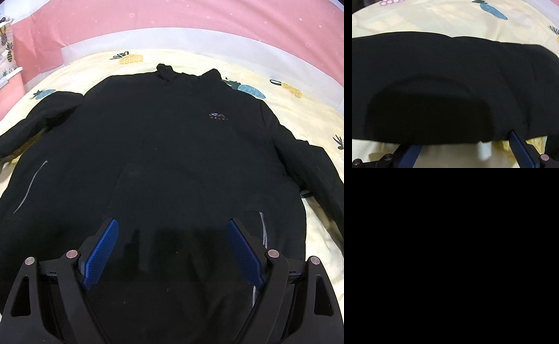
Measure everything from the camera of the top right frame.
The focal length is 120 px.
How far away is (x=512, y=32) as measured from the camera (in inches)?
10.98

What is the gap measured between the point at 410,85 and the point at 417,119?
0.026 meters

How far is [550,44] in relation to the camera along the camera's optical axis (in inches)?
13.75

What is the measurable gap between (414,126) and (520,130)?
0.097 m

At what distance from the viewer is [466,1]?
32.1 centimetres

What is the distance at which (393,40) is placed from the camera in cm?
10.2

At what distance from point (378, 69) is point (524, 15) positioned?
553 mm

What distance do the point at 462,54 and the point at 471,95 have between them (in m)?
0.043

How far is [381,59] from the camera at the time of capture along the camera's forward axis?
91 mm

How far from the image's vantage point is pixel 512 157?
11.0 cm

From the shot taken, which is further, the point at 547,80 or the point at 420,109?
the point at 547,80

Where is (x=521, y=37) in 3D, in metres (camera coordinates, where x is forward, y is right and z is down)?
(0.283, 0.173, -0.131)

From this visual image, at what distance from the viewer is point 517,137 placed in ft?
0.284

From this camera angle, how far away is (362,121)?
0.071m

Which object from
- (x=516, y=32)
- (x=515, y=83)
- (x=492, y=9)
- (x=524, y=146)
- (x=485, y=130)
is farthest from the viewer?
(x=492, y=9)

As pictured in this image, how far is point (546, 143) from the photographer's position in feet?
0.416

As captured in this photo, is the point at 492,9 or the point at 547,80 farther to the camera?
the point at 492,9

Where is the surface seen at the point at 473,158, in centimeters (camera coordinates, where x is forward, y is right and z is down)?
(10.2, 1.6, 7.0)

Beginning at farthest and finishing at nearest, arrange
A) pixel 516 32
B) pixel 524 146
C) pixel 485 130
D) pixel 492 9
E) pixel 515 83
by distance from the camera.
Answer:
pixel 492 9 > pixel 516 32 > pixel 515 83 > pixel 485 130 > pixel 524 146

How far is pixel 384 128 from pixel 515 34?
336mm

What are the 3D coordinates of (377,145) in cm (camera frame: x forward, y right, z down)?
(8.3, -7.1, 5.1)

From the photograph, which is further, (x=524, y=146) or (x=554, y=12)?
(x=554, y=12)

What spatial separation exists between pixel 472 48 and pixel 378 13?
0.247 meters
